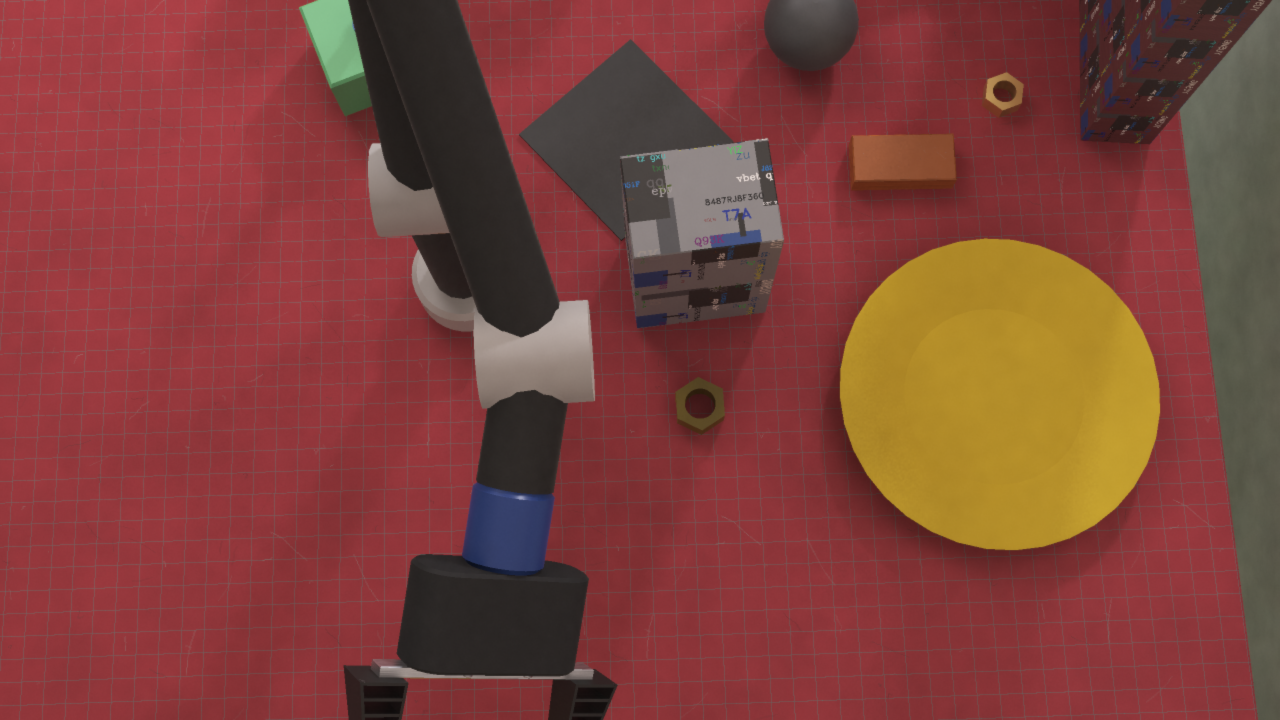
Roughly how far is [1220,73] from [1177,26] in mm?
696

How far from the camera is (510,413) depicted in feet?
2.493

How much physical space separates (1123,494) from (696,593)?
29.0cm

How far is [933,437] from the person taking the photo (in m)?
1.014

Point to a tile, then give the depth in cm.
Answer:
(616, 127), 107.1 cm

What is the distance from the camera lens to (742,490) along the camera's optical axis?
3.316 feet

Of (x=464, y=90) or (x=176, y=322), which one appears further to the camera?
(x=176, y=322)

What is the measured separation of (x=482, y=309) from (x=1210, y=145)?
3.503ft

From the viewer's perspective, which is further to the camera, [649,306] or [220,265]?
[220,265]

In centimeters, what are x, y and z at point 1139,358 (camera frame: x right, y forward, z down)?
(33.9, 101.1, -0.1)

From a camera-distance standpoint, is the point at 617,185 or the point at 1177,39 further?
the point at 617,185

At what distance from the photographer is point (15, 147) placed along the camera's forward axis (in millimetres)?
1076

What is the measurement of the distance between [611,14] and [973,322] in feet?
1.134

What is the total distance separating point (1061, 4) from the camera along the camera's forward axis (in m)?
1.093

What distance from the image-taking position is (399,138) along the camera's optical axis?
80.4cm

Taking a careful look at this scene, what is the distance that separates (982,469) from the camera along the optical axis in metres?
1.008

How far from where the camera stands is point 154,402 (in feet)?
3.379

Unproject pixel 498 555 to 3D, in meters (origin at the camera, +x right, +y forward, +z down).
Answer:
(-0.072, 0.762, 0.100)

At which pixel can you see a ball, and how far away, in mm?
(811, 31), 1025 mm
